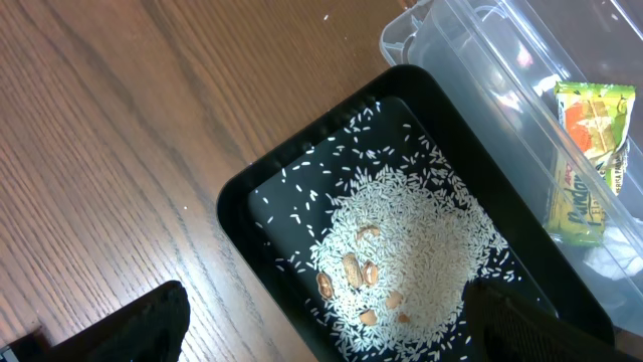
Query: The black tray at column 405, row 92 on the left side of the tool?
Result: no
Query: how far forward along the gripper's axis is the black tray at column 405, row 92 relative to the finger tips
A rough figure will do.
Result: 20 centimetres
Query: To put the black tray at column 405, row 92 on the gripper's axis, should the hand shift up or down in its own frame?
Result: up
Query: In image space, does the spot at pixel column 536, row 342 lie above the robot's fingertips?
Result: no
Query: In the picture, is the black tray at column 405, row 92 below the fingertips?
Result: no
